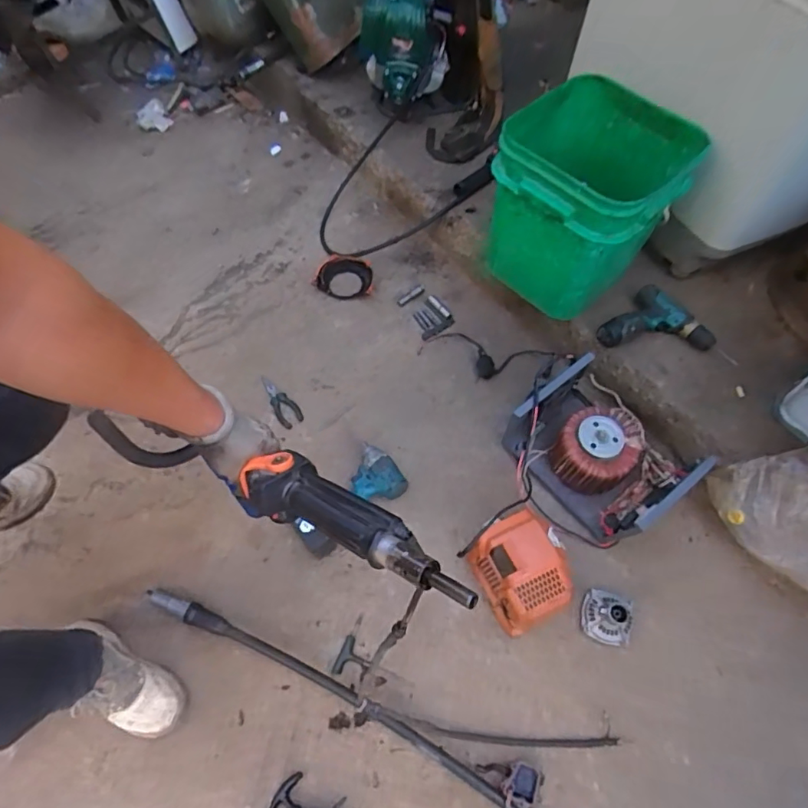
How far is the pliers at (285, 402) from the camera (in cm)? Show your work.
Opposite edges: (262, 378), (292, 426)
Real size across the view ≈ 13.5 cm
Apparent size = √((292 - 262)² + (426 - 378)²) = 57 px
Focal length ≈ 530 px
Distance = focal length · real size / apparent size = 530 · 13.5 / 57 = 125.5 cm
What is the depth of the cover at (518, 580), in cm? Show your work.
Opposite edges: (496, 520), (547, 617)
Real size across the view ≈ 20.6 cm
Apparent size = √((547 - 496)² + (617 - 520)²) = 110 px
Distance = focal length · real size / apparent size = 530 · 20.6 / 110 = 99.3 cm
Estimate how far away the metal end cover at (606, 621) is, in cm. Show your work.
Opposite edges: (604, 590), (604, 645)
Real size across the view ≈ 10.3 cm
Apparent size = 645 - 590 = 55 px
Distance = focal length · real size / apparent size = 530 · 10.3 / 55 = 99.3 cm
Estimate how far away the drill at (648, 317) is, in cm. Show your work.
Opposite edges: (595, 333), (715, 338)
Real size across the view ≈ 25.5 cm
Apparent size = √((715 - 595)² + (338 - 333)²) = 120 px
Distance = focal length · real size / apparent size = 530 · 25.5 / 120 = 112.6 cm
